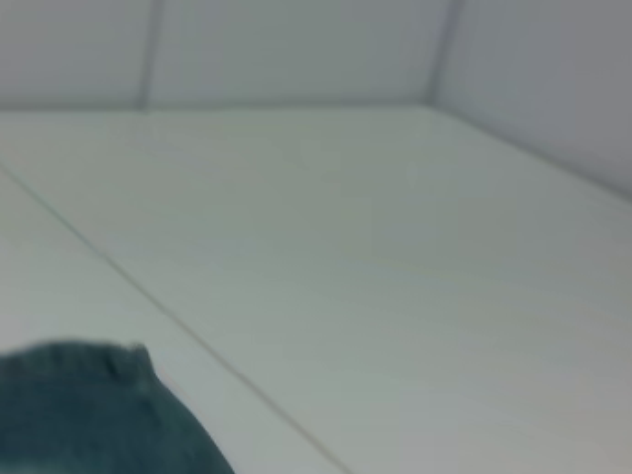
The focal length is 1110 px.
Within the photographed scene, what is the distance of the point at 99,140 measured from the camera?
896 mm

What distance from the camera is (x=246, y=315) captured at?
67.8cm

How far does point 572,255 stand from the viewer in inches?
35.46

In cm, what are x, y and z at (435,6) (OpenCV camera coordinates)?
(12.0, -23.3, 113.3)

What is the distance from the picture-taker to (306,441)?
1.858ft

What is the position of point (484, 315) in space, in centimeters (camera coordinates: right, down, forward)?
(11.3, 5.3, 76.1)

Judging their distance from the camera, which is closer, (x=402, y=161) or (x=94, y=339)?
(x=94, y=339)

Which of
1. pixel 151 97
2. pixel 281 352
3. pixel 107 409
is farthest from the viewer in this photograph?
pixel 151 97

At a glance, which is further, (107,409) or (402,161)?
(402,161)

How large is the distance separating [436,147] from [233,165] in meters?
0.256

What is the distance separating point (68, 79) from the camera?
0.921 meters

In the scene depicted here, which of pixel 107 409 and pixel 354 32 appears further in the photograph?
pixel 354 32

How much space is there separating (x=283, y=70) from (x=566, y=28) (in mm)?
272

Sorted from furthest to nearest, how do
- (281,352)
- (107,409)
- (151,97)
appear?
(151,97), (281,352), (107,409)

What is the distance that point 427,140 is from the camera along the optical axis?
3.629ft

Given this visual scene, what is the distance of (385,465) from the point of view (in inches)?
22.23

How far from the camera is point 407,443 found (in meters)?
0.589

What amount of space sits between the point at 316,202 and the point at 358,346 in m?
0.225

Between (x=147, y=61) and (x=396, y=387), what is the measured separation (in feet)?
1.452

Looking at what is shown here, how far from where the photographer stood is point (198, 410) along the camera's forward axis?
565mm

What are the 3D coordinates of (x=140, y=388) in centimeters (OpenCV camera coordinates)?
(-8.7, 7.5, 54.3)

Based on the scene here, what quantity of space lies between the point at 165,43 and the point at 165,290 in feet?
1.138

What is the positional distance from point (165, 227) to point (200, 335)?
0.147 metres
